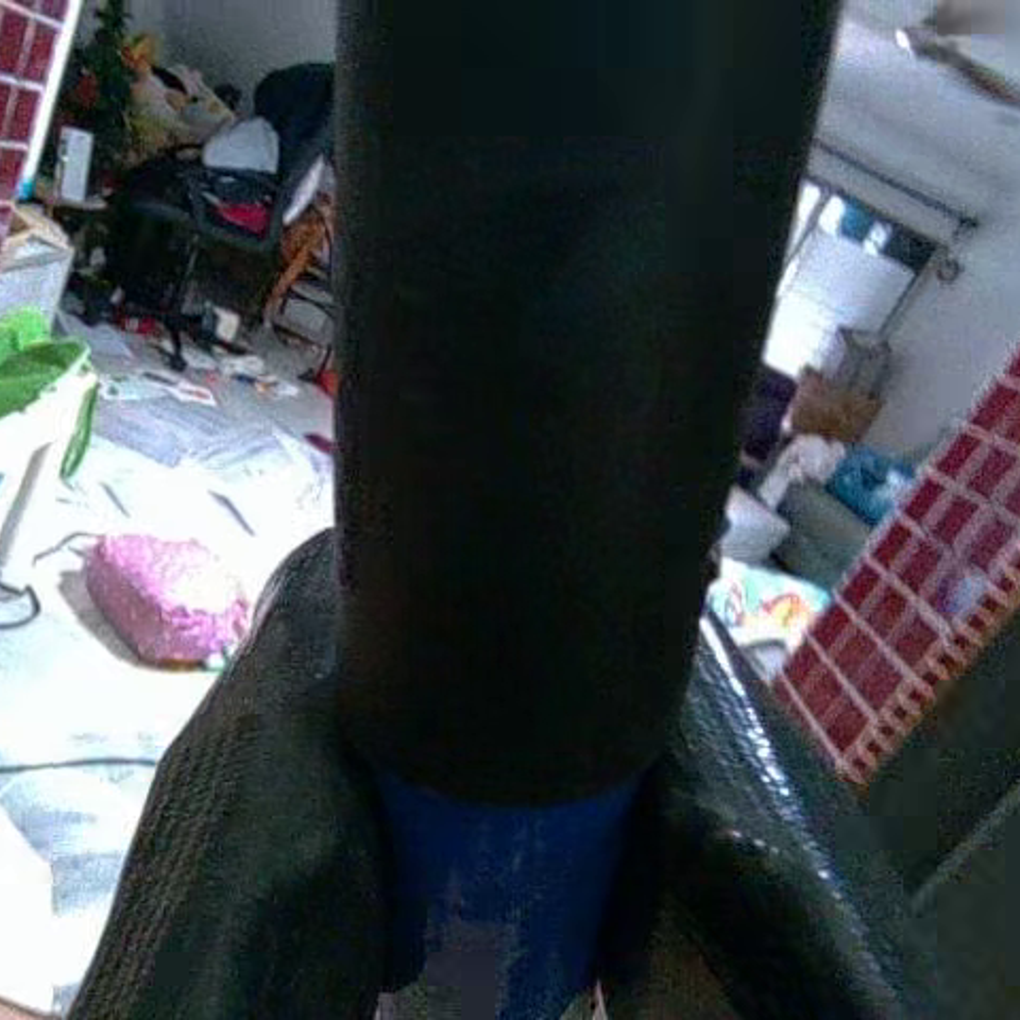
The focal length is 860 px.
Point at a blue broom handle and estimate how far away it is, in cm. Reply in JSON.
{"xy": [508, 906], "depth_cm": 6.1}
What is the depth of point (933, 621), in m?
0.722
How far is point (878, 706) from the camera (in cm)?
74.1
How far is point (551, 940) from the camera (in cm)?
6.4
